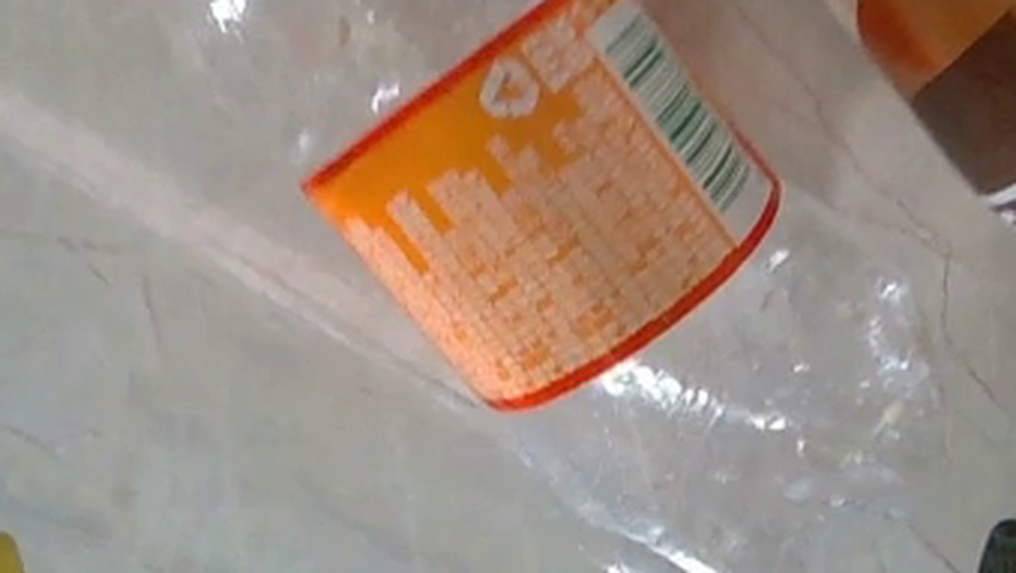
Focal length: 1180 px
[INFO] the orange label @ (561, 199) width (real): 47mm.
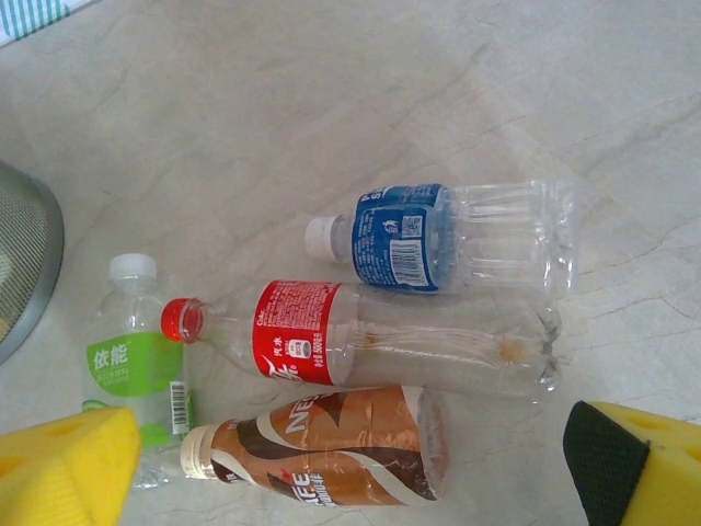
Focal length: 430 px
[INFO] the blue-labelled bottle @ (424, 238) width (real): 61mm.
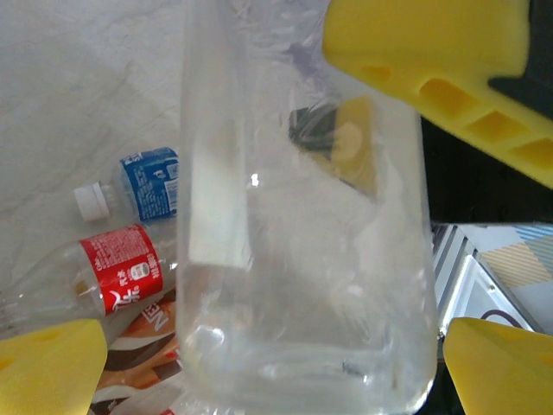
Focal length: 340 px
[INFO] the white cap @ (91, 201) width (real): 21mm.
